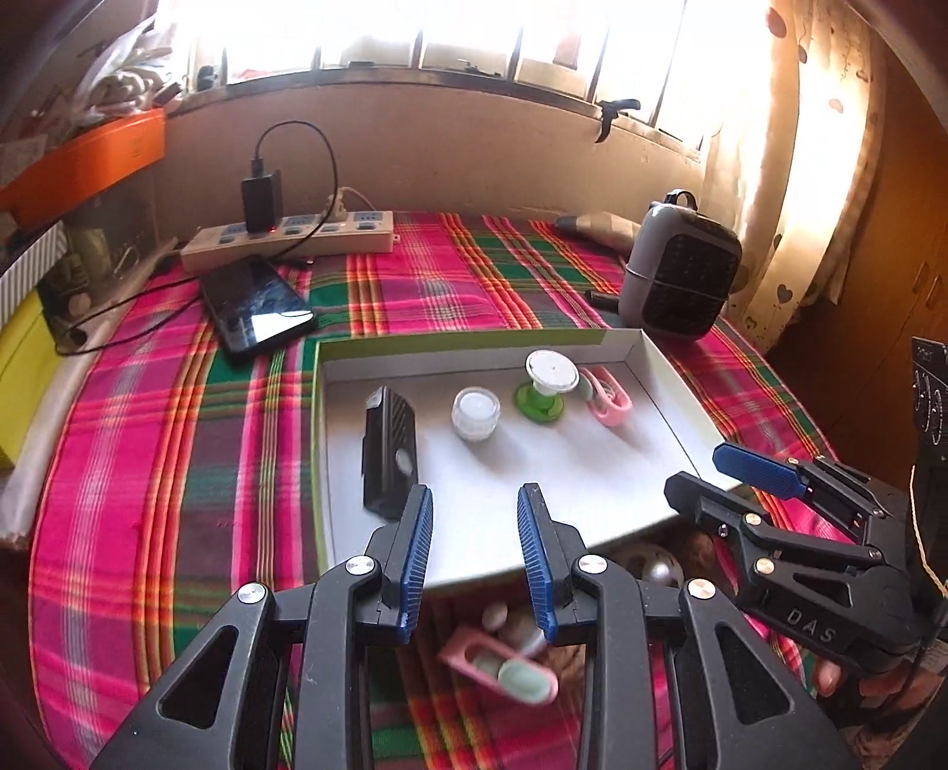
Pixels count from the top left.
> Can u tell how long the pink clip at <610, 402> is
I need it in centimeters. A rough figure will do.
~5 cm
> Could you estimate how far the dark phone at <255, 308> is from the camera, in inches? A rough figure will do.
~10 in
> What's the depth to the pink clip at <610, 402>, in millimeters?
~229 mm
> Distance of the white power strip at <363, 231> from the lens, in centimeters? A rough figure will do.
~34 cm
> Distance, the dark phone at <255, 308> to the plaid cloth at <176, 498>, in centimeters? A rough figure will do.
~17 cm
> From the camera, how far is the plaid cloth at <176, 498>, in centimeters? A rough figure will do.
~15 cm
